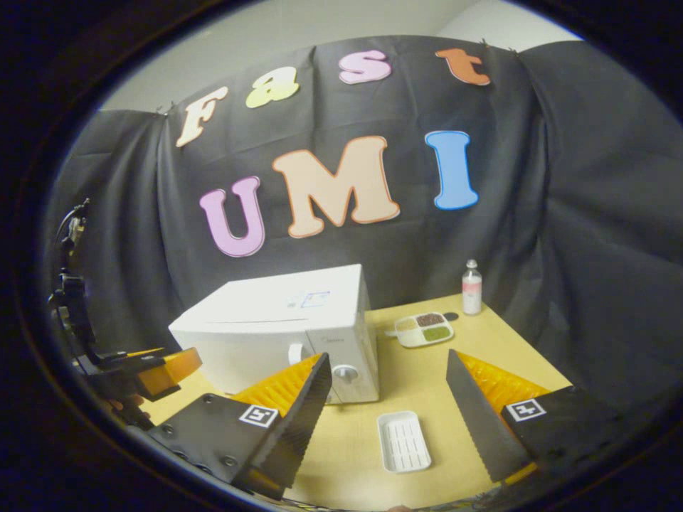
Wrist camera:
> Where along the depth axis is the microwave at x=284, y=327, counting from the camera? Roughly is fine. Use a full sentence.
The estimated depth of the microwave at x=284, y=327 from the camera is 33cm.
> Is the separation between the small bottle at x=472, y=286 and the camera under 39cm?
Nope
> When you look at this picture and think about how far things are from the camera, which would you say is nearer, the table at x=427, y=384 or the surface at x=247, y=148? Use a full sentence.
Measured from the camera, the closer of the table at x=427, y=384 and the surface at x=247, y=148 is the table at x=427, y=384.
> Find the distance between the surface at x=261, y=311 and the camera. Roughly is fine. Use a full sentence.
Looking through the camera, the surface at x=261, y=311 is about 40cm away.
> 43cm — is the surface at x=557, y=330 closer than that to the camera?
Nope
